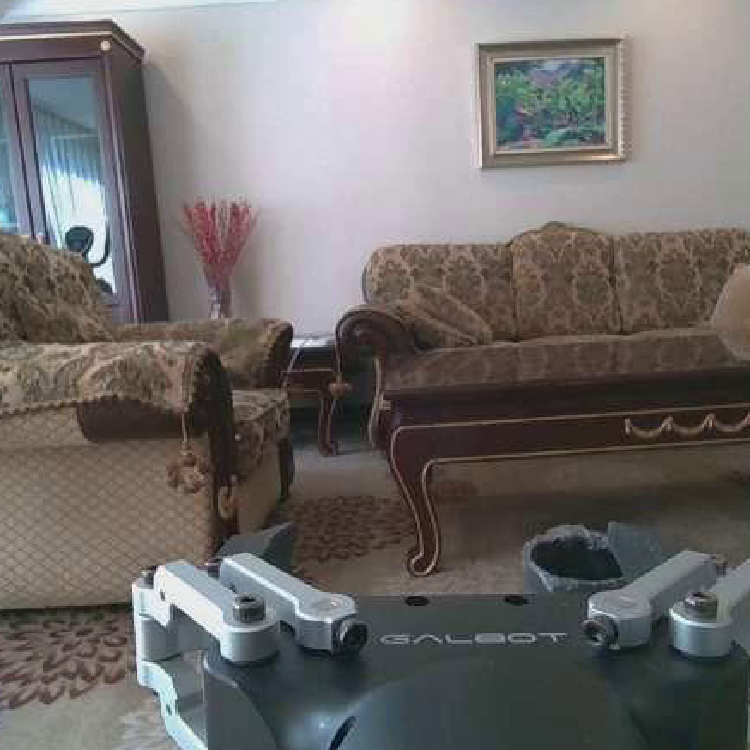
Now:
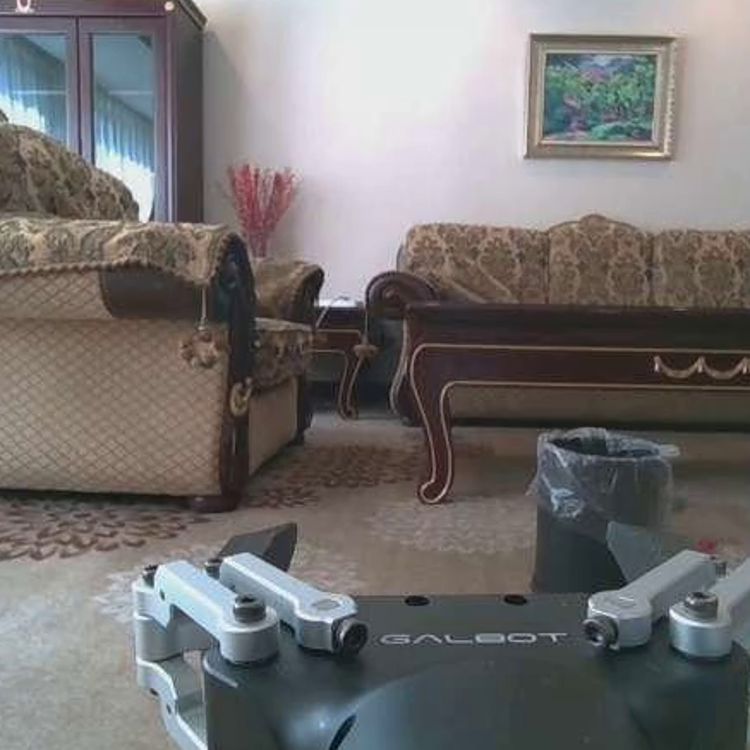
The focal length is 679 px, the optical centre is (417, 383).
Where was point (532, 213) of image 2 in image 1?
[493, 225]
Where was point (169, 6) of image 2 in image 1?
[104, 45]
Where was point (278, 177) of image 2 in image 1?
[235, 208]
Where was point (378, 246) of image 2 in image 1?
[342, 270]
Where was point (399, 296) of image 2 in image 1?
[369, 333]
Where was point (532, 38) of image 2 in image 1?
[479, 48]
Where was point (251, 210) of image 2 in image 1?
[210, 244]
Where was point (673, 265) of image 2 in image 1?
[635, 270]
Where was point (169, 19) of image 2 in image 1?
[106, 59]
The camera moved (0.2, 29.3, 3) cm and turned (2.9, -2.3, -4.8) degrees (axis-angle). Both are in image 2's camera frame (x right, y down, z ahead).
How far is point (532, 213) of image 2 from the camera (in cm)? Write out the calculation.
Same point in image 1: (493, 225)
Lens distortion: small
With the camera's turn undone = (493, 225) rotated by (-2.9, 2.3, 4.8) degrees = (531, 268)
Disparity in y = 268 - 213 = 55 px
Pixels from centre = 268 - 383 = -115 px
Depth = (focal length * move down - pixels from centre * move ahead) / disparity = (679 * 29.3 - (-115) * 3) / 55 = (19894.7 - (-345)) / 55 = 20239.7 / 55 = 368.0 cm
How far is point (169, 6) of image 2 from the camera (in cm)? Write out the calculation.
Same point in image 1: (104, 45)
Lens distortion: small
With the camera's turn undone = (104, 45) rotated by (-2.9, 2.3, 4.8) degrees = (170, 69)
Disparity in y = 69 - 6 = 63 px
Pixels from centre = 69 - 383 = -314 px
Depth = (focal length * move down - pixels from centre * move ahead) / disparity = (679 * 29.3 - (-314) * 3) / 63 = (19894.7 - (-942)) / 63 = 20836.7 / 63 = 330.7 cm
